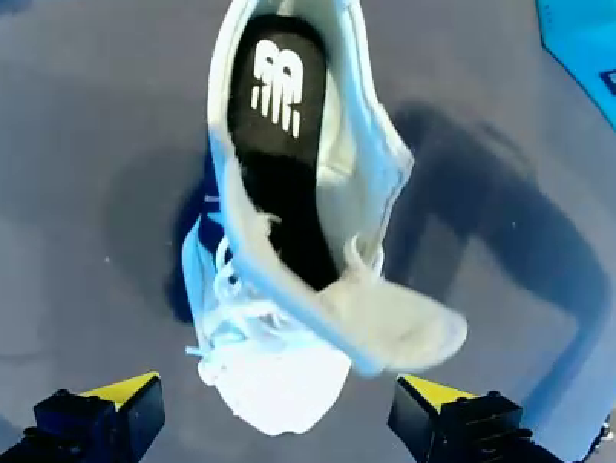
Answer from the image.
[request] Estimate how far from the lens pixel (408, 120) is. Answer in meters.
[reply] 0.238 m.
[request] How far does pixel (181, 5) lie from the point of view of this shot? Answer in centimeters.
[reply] 19.1 cm.
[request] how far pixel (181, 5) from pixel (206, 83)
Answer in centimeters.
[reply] 7.7 cm.
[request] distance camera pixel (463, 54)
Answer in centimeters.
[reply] 24.6 cm.
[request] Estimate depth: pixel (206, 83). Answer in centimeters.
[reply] 20.3 cm.
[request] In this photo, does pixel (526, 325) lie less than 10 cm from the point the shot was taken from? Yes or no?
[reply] No.
